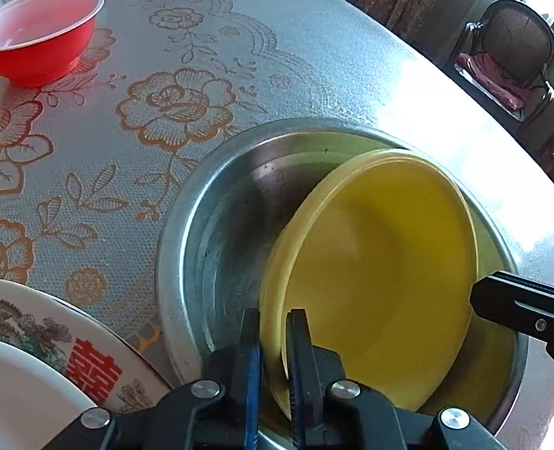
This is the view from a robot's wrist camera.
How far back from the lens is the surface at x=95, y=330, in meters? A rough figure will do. That's 0.11 m.
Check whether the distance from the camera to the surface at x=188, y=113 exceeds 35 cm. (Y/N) N
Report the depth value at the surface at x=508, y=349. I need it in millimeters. Estimated at 137 mm.
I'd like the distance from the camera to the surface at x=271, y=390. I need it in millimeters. It's roughly 102 mm from the lens.
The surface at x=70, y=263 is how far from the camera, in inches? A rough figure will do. Looks like 6 in.
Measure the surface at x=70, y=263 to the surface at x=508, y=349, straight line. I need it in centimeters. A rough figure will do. Around 22 cm.
